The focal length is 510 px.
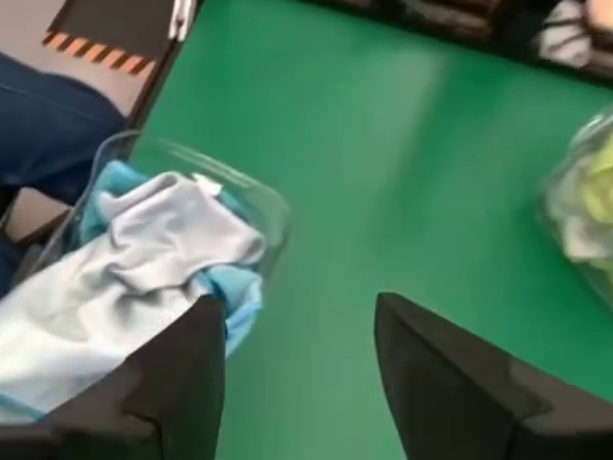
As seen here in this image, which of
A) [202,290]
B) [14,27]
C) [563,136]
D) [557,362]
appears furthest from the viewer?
[14,27]

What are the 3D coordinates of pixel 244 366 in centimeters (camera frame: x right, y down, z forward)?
(-5.6, 12.3, 45.0)

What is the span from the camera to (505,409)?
0.210 feet

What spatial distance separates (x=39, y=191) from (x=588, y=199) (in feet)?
2.09

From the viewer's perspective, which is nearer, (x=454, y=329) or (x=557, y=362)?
(x=454, y=329)

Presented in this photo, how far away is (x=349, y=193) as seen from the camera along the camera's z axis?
53.6cm

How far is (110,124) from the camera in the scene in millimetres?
679

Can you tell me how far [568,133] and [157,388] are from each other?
0.64 m

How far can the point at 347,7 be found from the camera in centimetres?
63.1

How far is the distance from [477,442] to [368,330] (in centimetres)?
41.9

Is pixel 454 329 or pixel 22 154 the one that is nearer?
pixel 454 329

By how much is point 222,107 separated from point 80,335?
31.6cm

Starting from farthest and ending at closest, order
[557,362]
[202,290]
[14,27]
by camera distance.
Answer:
[14,27], [557,362], [202,290]

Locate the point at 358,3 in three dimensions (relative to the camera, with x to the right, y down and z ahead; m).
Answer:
(0.061, -0.273, 0.629)

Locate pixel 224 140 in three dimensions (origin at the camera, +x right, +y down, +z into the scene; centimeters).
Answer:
(-8.9, -9.6, 54.0)

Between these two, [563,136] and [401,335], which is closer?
[401,335]

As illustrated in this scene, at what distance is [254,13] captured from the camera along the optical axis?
0.62 m

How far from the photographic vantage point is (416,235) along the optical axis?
0.53 metres

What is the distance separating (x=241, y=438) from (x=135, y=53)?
55.39 inches

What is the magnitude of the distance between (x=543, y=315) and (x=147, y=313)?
37.6 cm

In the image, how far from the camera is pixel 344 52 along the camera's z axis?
0.61 m

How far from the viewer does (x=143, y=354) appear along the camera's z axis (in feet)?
0.24

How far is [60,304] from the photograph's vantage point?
341 millimetres
